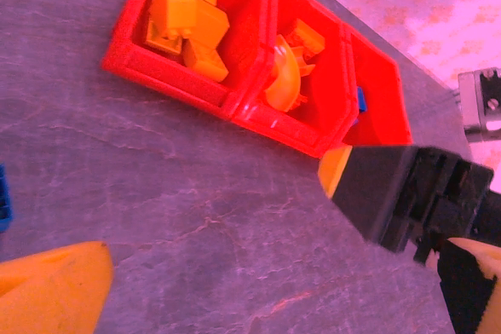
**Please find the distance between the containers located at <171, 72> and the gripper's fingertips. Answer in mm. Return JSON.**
{"value_mm": 223}

